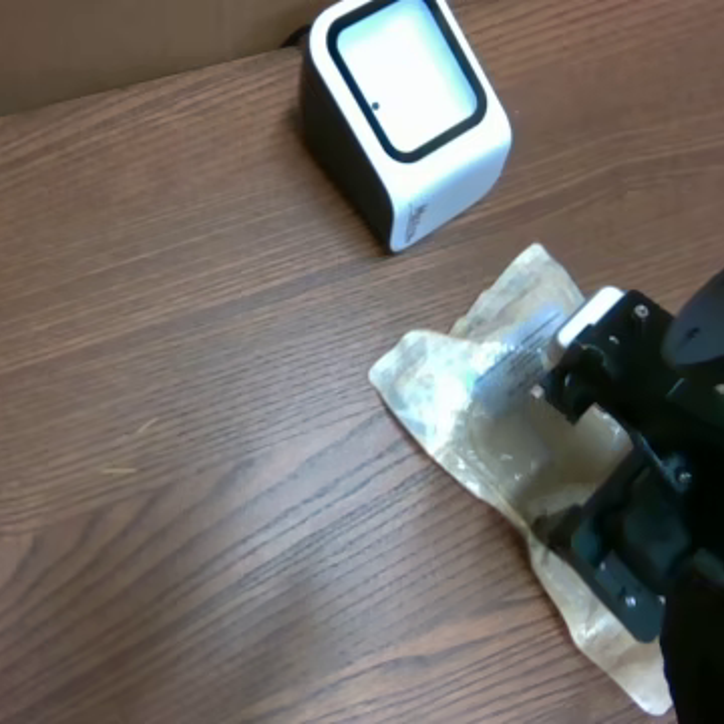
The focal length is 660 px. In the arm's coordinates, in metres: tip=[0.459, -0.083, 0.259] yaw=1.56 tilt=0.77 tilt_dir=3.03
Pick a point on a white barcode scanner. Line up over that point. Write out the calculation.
White barcode scanner: pixel (407, 127)
Going straight down, the gripper lands at: (257, 579)
Error right in the image: about 0.072 m
Error up in the image: about 0.232 m
Image right, in the arm's axes = (cos(yaw), sin(yaw)) = (cos(1.56), sin(1.56)) = (0.011, 1.000)
Image up, in the arm's axes = (-sin(yaw), cos(yaw)) = (-1.000, 0.011)
Move = error right * image right + error up * image up = 0.072 * (0.011, 1.000) + 0.232 * (-1.000, 0.011) = (-0.231, 0.075) m
New position = tip + move = (0.459, -0.083) + (-0.231, 0.075) = (0.228, -0.008) m
Length of the move = sqrt((-0.231)^2 + 0.075^2) = 0.243 m
Lined up before moving (within 0.02 m)? 0.243 >= 0.02, so no
